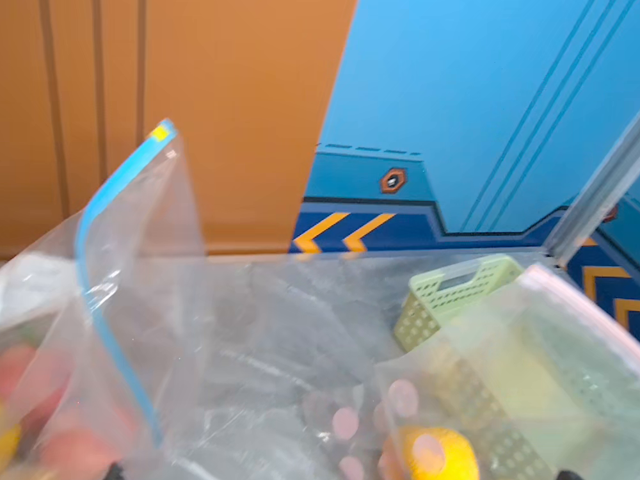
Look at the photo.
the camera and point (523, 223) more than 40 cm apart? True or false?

true

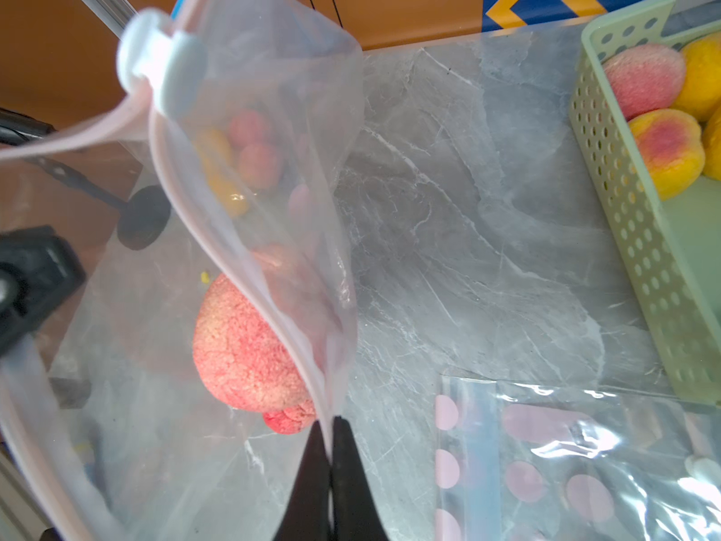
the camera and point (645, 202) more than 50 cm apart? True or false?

false

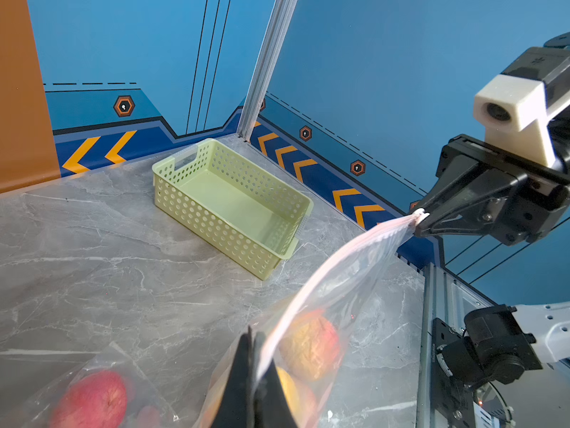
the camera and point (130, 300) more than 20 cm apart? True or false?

true

